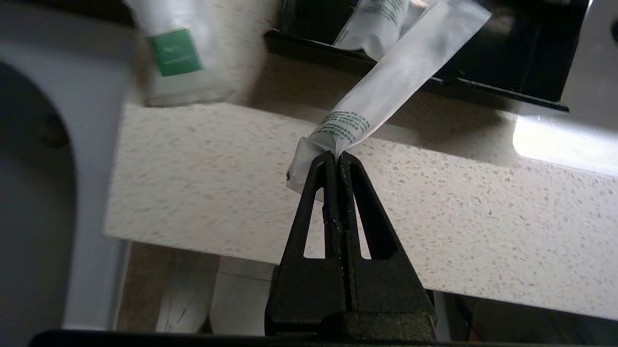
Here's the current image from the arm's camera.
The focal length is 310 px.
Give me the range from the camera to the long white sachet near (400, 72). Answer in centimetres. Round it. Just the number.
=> 14
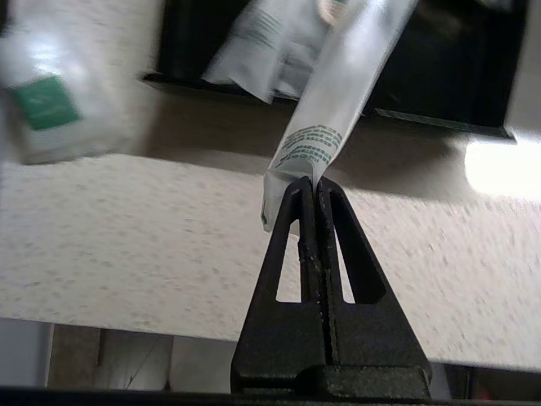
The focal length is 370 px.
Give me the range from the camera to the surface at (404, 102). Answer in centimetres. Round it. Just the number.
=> 24
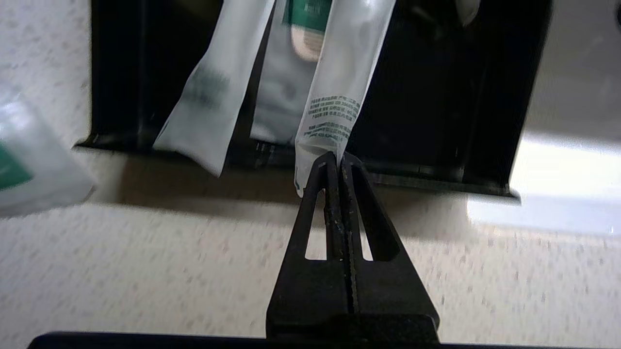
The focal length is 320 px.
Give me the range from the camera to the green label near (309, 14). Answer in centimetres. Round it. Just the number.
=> 17
